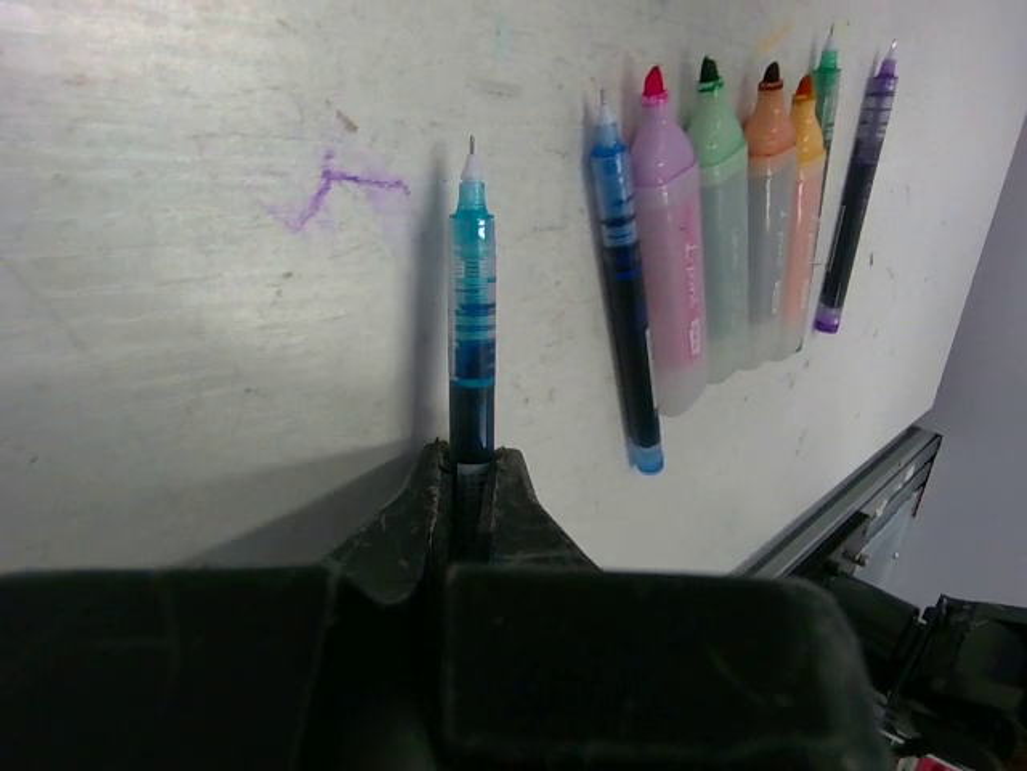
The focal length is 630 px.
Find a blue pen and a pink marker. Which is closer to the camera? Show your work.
Blue pen: at (472, 225), depth: about 11.9 cm
Pink marker: at (665, 164), depth: about 16.0 cm
Compare the depths: 11.9 < 16.0
Closer: blue pen
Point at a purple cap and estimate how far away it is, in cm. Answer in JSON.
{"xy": [828, 317], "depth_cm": 29.3}
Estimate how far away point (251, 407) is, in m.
0.115
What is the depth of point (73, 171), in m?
0.086
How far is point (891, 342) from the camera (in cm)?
40.3
